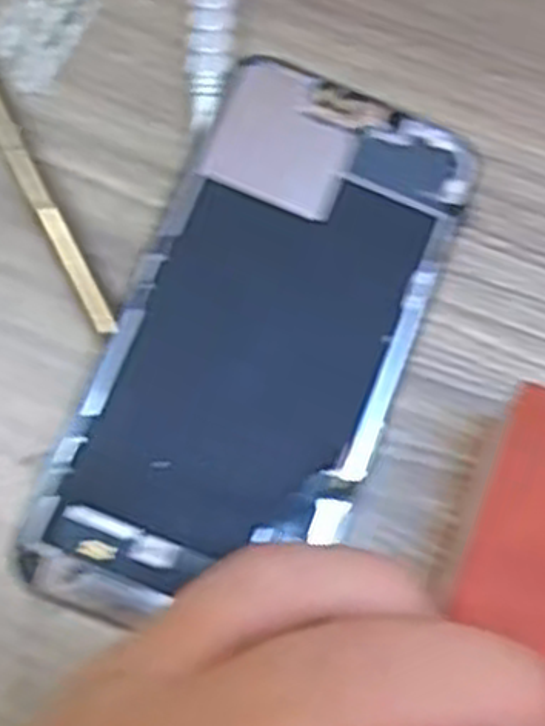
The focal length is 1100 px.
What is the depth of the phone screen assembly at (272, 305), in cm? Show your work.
Endpoints: (356, 89), (122, 623)
Real size: about 14.1 cm
Apparent size = sqrt((356 - 122)^2 + (623 - 89)^2) = 583 px
Depth = focal length * real size / apparent size = 1100 * 14.1 / 583 = 26.6 cm
